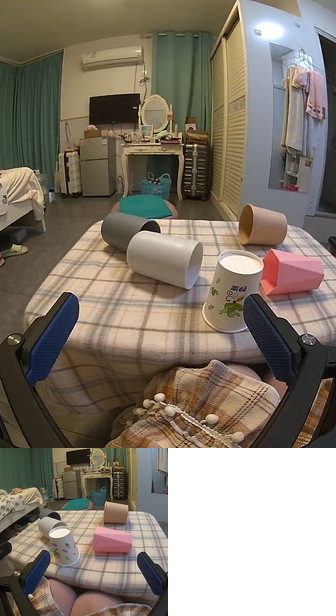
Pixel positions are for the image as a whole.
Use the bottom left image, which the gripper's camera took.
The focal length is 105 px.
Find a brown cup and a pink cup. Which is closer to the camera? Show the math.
Brown cup: at (116, 512), depth ≈ 37.2 cm
Pink cup: at (112, 540), depth ≈ 24.3 cm
Comparison: 24.3 < 37.2
Answer: pink cup
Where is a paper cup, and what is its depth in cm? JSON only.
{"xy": [64, 546], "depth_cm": 21.7}
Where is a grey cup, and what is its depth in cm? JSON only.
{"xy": [48, 514], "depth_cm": 38.1}
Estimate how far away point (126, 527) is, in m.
0.38
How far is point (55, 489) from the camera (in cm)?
283.8
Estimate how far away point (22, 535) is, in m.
0.37
